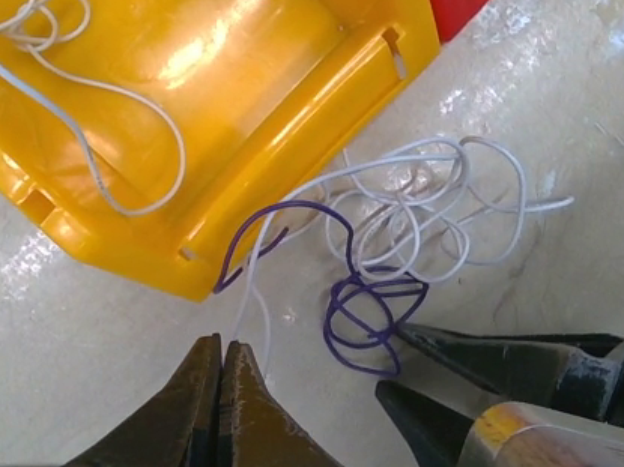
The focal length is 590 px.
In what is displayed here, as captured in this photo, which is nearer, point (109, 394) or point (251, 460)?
point (251, 460)

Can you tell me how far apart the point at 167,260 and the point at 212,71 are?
0.262 ft

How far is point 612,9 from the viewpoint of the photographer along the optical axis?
23.8 centimetres

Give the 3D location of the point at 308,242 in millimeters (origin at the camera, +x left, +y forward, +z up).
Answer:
(2, 235, -4)

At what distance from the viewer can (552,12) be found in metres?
0.23

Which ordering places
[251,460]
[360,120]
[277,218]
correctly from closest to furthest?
1. [251,460]
2. [360,120]
3. [277,218]

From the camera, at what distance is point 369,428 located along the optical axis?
0.825 feet

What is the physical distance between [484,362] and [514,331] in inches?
2.92

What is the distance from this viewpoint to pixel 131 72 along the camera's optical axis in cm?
21.3

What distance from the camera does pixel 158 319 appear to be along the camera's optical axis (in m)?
0.23

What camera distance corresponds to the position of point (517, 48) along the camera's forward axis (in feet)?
0.77

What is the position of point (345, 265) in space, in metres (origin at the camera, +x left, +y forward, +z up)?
(-0.013, 0.239, -0.013)

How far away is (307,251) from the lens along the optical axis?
236 mm

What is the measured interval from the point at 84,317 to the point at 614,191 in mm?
221

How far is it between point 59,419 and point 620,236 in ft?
0.80

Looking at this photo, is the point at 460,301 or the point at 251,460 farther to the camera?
the point at 460,301

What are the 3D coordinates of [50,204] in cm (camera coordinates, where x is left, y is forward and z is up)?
(6.7, 14.4, 0.7)

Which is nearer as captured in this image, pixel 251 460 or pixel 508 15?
pixel 251 460

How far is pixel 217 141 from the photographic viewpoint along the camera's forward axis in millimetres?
221

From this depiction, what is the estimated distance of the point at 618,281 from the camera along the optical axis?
256 mm

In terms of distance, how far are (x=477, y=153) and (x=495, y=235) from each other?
0.111ft

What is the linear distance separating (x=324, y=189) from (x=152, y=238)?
0.257ft

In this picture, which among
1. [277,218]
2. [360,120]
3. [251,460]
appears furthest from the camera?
[277,218]
